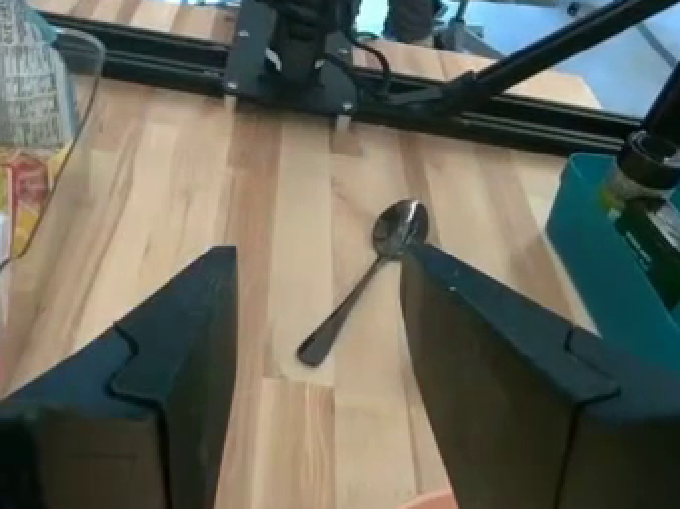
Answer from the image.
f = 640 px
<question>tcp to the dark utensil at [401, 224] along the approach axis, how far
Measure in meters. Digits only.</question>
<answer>0.344</answer>
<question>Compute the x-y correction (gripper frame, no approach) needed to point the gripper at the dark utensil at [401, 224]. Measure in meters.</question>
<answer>0.087 right, 0.154 down</answer>
